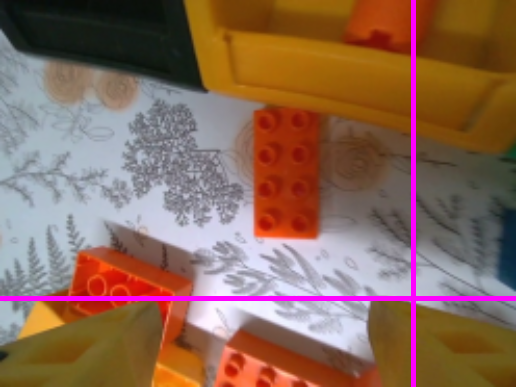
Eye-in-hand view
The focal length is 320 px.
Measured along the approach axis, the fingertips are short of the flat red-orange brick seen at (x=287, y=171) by 7.2cm.
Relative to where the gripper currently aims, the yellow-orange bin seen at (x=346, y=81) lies 3.0cm to the right and 6.0cm up.
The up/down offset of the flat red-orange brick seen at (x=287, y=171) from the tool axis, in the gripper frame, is 1.7cm up.
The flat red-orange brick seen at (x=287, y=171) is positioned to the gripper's right.
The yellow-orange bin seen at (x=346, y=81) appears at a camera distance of 11.4cm.
